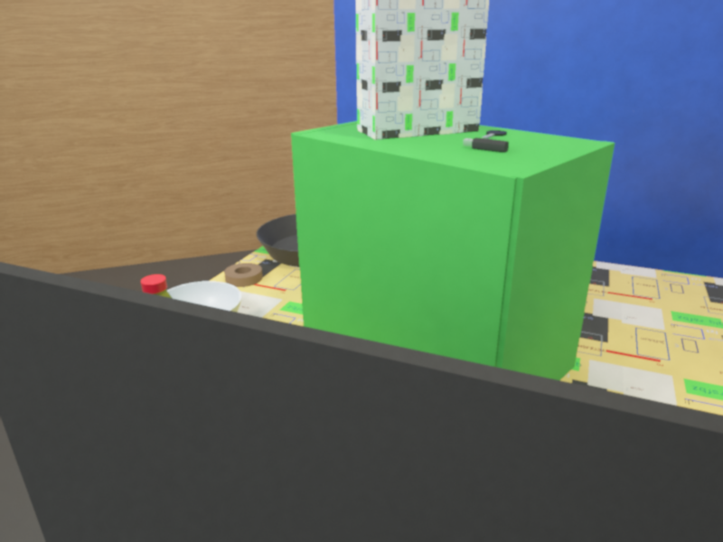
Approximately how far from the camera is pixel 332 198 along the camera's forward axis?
2.304 feet

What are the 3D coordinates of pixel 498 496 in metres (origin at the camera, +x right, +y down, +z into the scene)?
(0.109, 0.180, 0.436)

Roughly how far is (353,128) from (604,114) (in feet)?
2.462

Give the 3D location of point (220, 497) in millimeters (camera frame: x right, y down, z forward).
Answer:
(-151, 242, 586)

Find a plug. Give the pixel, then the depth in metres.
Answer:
(487, 144), 0.610 metres

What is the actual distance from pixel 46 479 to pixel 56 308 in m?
0.301

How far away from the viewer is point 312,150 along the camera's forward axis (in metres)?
0.700

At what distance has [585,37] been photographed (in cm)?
118.7

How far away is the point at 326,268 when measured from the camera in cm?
75.6

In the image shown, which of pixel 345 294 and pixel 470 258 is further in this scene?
pixel 345 294

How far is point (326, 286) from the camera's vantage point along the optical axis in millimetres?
769

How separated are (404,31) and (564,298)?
0.373 m

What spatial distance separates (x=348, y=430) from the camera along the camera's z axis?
47.2 cm

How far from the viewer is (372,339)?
2.404 feet

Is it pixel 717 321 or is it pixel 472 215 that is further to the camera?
pixel 717 321

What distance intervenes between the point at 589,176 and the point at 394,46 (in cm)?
27.0

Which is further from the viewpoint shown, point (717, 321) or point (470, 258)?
point (717, 321)

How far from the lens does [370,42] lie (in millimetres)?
646
